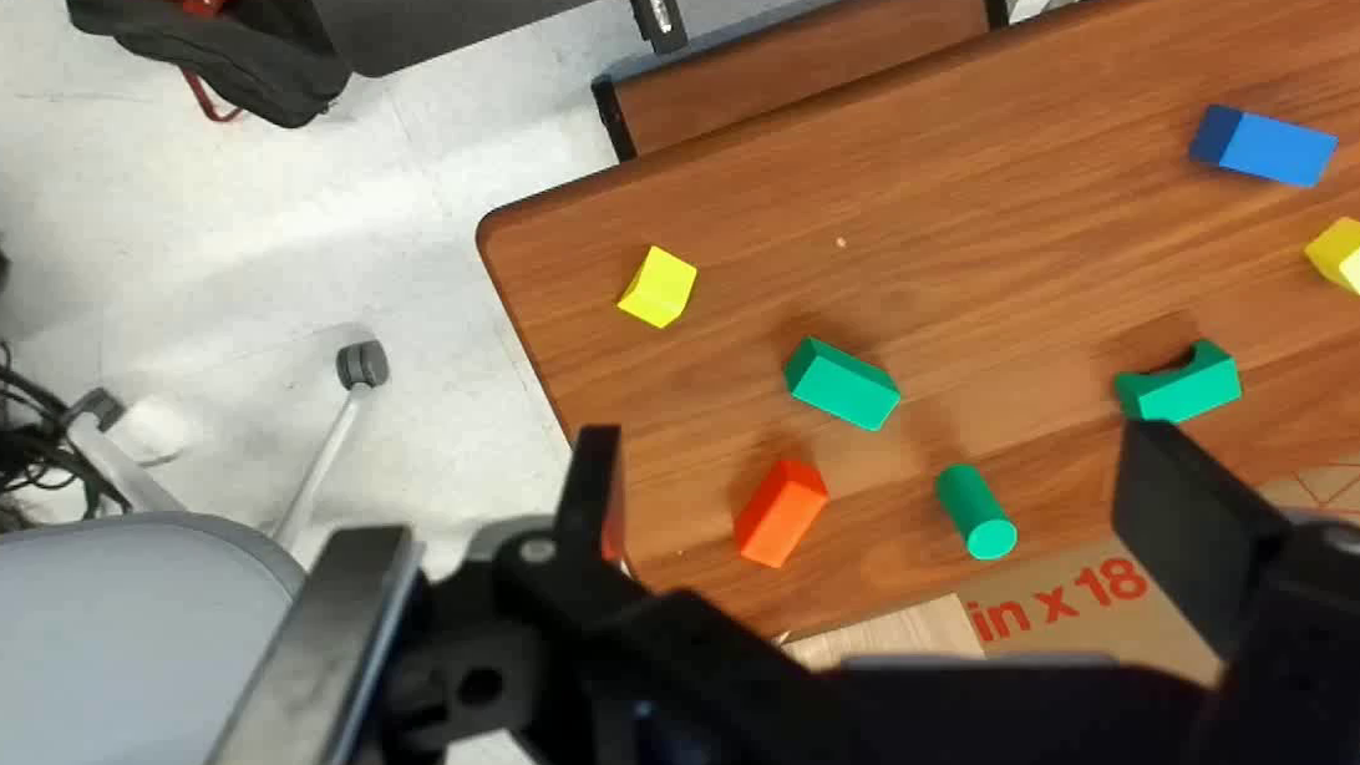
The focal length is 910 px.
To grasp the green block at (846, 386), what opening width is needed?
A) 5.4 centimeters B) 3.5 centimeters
B
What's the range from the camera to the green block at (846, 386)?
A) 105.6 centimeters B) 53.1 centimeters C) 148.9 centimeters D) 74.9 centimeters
B
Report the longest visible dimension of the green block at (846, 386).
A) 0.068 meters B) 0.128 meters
A
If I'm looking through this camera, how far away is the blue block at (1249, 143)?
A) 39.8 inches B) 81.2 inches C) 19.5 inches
C
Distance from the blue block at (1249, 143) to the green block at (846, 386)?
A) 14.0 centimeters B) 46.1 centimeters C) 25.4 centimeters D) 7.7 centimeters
C
